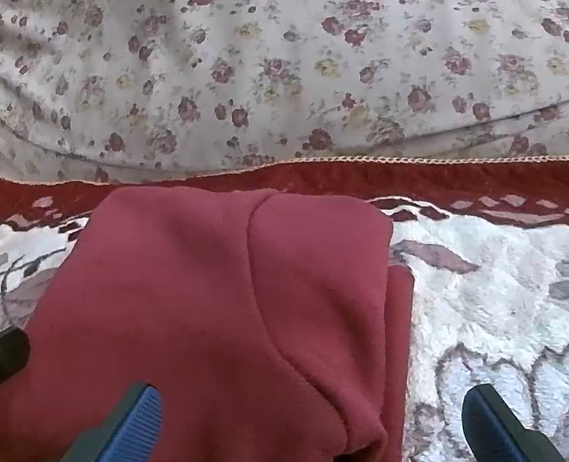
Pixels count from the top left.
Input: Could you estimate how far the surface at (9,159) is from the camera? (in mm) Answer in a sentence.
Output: Relative to the camera, the surface at (9,159) sits at a depth of 551 mm.
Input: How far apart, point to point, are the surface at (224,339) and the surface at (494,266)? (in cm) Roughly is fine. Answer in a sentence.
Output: The vector from the surface at (224,339) to the surface at (494,266) has a length of 20 cm.
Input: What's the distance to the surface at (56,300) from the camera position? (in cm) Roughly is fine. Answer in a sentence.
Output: The range from the camera to the surface at (56,300) is 18 cm.
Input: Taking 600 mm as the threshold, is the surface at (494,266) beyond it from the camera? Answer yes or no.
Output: No.
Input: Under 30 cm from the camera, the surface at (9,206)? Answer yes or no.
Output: No.
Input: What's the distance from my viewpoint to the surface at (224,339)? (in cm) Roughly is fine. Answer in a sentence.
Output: Measured from the camera, the surface at (224,339) is 15 cm away.
